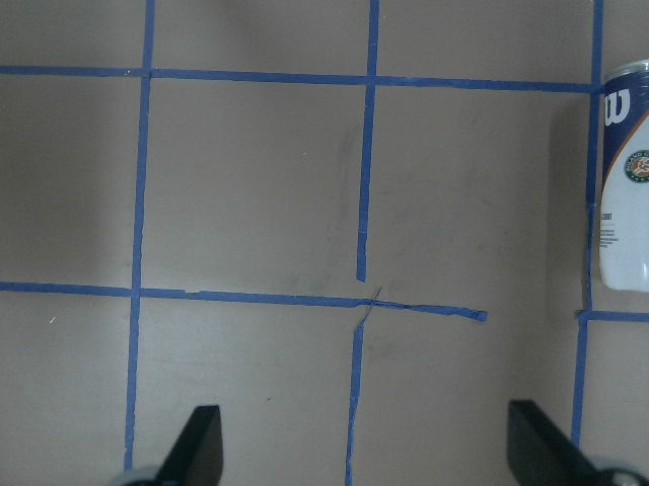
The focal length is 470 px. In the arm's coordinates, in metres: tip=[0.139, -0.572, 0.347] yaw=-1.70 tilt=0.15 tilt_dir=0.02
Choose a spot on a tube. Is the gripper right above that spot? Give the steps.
Tube: pixel (624, 203)
Where the gripper would land: (348, 313)
Error right in the image ≈ 0.260 m
Error up in the image ≈ 0.104 m
Image right, in the arm's axes = (cos(yaw), sin(yaw)) = (cos(-1.70), sin(-1.70)) = (-0.129, -0.992)
Image up, in the arm's axes = (-sin(yaw), cos(yaw)) = (0.992, -0.129)
Move = error right × image right + error up × image up = 0.260 × (-0.129, -0.992) + 0.104 × (0.992, -0.129) = (0.070, -0.271) m
New position = tip + move = (0.139, -0.572) + (0.070, -0.271) = (0.209, -0.843) m
Distance to move = √(0.070² + (-0.271)²) = 0.280 m
Lined up (within 0.02 m)? 0.280 ≥ 0.02, so no
